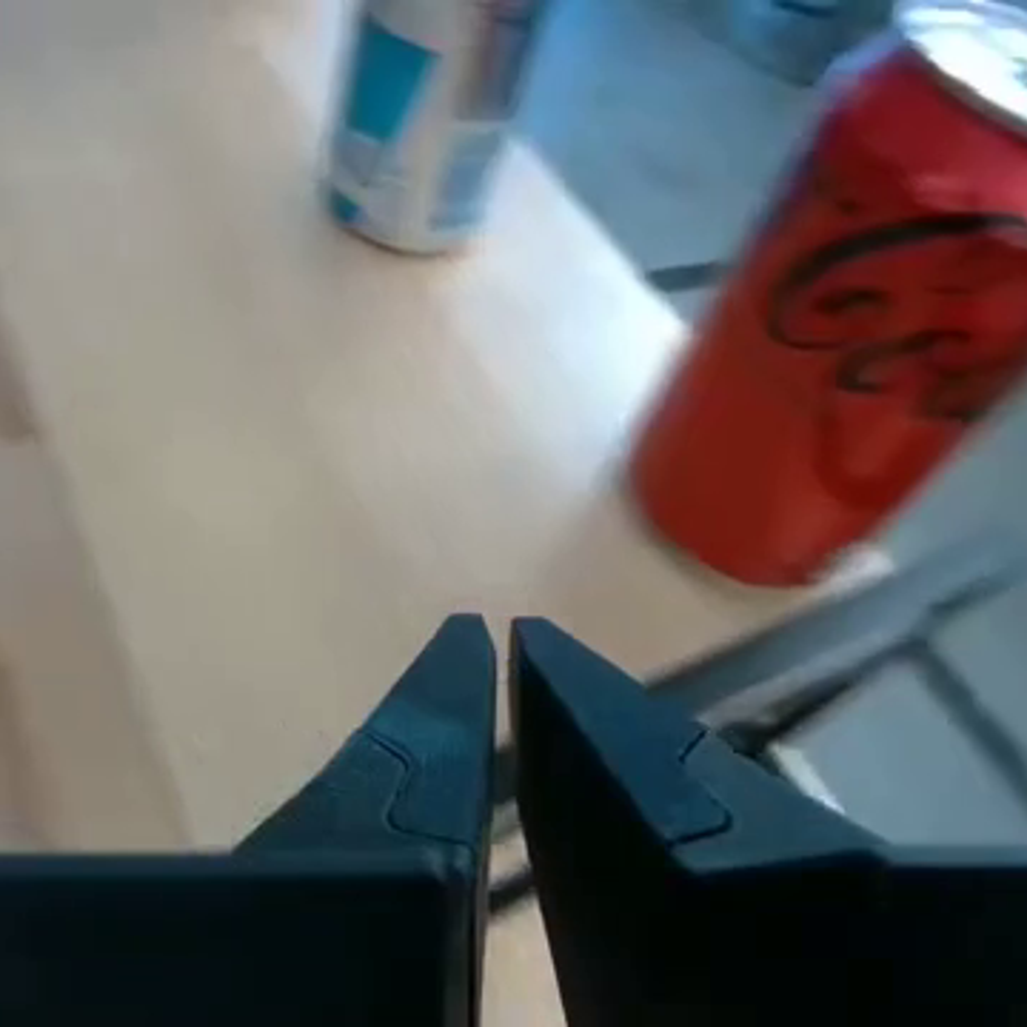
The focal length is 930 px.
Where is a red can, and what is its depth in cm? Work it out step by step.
Position in the image: (894, 298)
Edges: (769, 211), (1021, 378)
Span in pixels = sqrt((1021 - 769)^2 + (378 - 211)^2) = 302 px
Actual span ≈ 5.7 cm
Distance = focal length * actual span / span in pixels = 930 * 5.7 / 302 = 17.6 cm
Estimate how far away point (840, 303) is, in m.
0.17
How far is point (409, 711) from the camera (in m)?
0.08
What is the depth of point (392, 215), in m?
0.28
